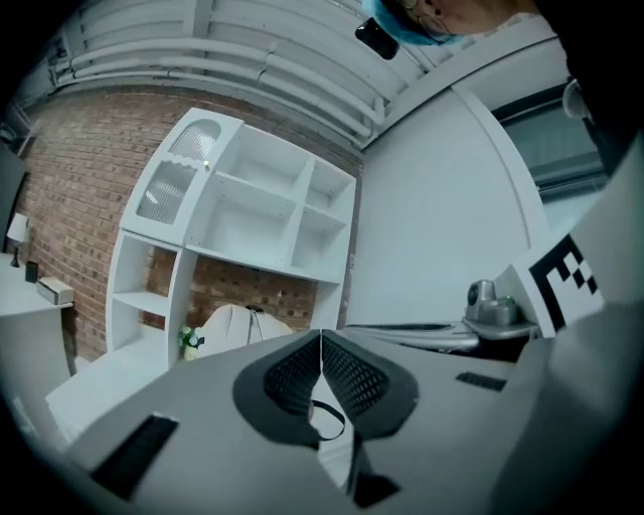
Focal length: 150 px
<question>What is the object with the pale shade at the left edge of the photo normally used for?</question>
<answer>Lighting a room</answer>
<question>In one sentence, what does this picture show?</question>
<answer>A fisheye view past a gripper's dark textured fingers shows a room with a white shelving unit against a brick wall, a small lamp at the left, and part of a person's face at the top.</answer>
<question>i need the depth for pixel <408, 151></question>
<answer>Roughly 92.3 cm</answer>
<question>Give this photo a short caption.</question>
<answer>Gripper facing white shelves and brick wall</answer>
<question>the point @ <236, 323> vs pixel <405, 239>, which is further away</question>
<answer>Pixel <405, 239></answer>
